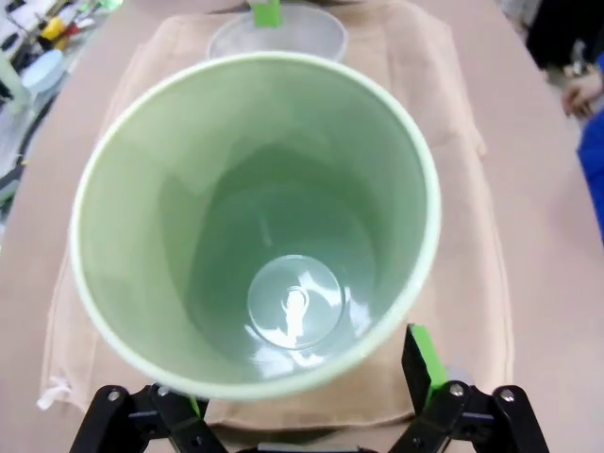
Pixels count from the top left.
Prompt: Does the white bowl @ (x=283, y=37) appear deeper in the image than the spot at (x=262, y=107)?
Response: Yes

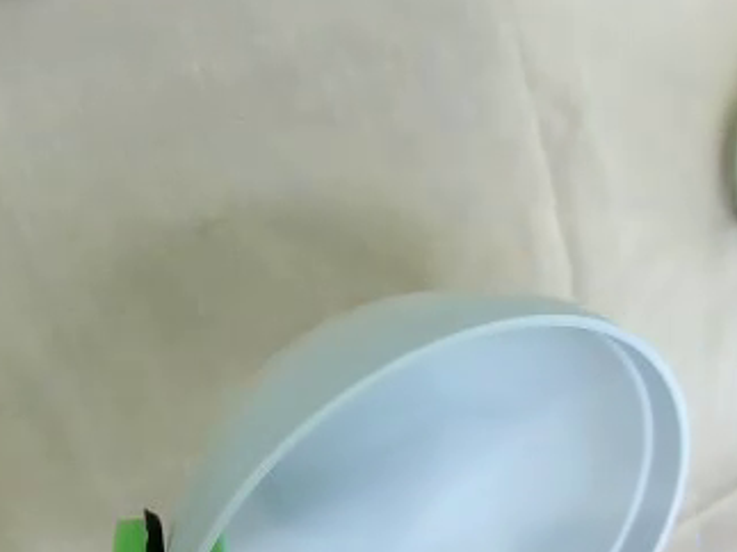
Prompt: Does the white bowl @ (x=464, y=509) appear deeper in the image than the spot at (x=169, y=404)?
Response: No

